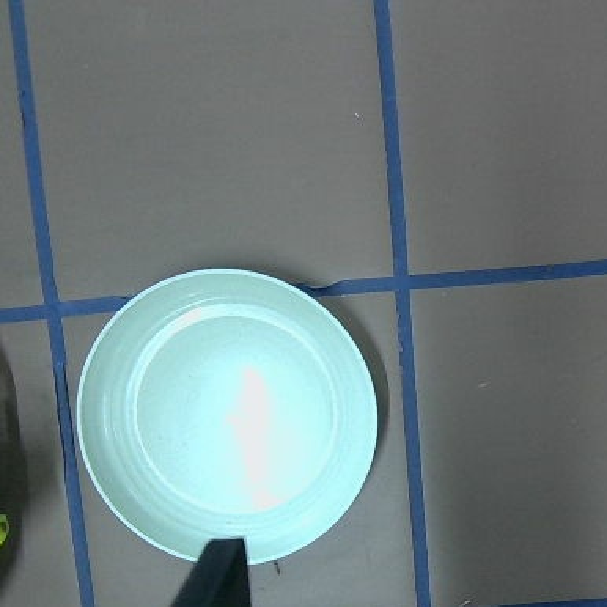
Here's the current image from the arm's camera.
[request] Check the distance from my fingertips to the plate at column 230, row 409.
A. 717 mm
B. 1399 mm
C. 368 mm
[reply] C
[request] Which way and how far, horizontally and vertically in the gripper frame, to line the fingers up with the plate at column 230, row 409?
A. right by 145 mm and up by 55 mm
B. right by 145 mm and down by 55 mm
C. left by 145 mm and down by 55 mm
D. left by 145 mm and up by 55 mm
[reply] C
